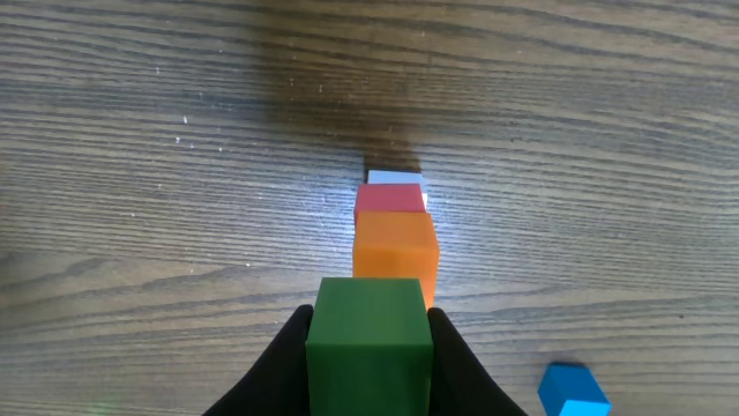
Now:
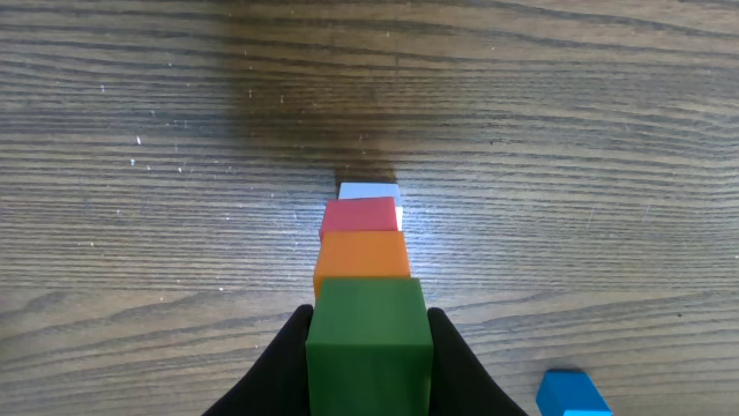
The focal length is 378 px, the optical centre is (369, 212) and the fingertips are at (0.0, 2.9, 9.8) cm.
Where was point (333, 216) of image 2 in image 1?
[365, 197]
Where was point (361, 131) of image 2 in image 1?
[392, 122]
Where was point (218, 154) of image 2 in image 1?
[257, 136]
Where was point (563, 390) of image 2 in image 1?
[565, 383]
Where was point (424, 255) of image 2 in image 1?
[441, 244]
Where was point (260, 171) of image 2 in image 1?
[294, 155]
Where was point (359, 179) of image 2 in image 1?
[386, 168]
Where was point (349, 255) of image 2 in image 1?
[379, 237]
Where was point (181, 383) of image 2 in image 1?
[202, 353]
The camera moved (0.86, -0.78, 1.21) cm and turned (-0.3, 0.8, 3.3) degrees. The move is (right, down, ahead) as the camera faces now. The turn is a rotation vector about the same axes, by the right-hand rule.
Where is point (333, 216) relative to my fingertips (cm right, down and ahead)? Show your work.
Same point in image 1: (365, 197)
Lens distortion: small
Corrected for the turn = (365, 197) rotated by (0.3, -0.8, -3.3) degrees = (359, 195)
Parallax in x = 359 - 333 = 26 px
Pixels from centre = 359 - 369 = -10 px
Depth = (focal length × move right - pixels from centre × move ahead) / parallax = (378 × 0.86 - (-10) × 1.21) / 26 = (325.08 - (-12.1)) / 26 = 337.18 / 26 = 13.0 cm
Right of the camera = (x - centre x) × depth / focal length = (333 - 369) × 13.0 / 378 = -1.2 cm
Down from the camera = (y - centre y) × depth / focal length = (216 - 212) × 13.0 / 378 = 0.1 cm
From the fingertips = (right, down, depth) - fingertips = (-1.2, 0.1, 13.0) - (0.0, 2.9, 9.8) = (-1.2, -2.8, 3.2) cm
Between the fingers? no
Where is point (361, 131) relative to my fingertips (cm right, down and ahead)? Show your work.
Same point in image 1: (392, 122)
Lens distortion: small
Corrected for the turn = (392, 122) rotated by (0.3, -0.8, -3.3) degrees = (381, 119)
Parallax in x = 381 - 361 = 20 px
Pixels from centre = 381 - 369 = 12 px
Depth = (focal length × move right - pixels from centre × move ahead) / parallax = (378 × 0.86 - 12 × 1.21) / 20 = (325.08 - 14.52) / 20 = 310.56 / 20 = 15.5 cm
Right of the camera = (x - centre x) × depth / focal length = (361 - 369) × 15.5 / 378 = -0.3 cm
Down from the camera = (y - centre y) × depth / focal length = (131 - 212) × 15.5 / 378 = -3.3 cm
From the fingertips = (right, down, depth) - fingertips = (-0.3, -3.3, 15.5) - (0.0, 2.9, 9.8) = (-0.3, -6.2, 5.7) cm
Between the fingers? no
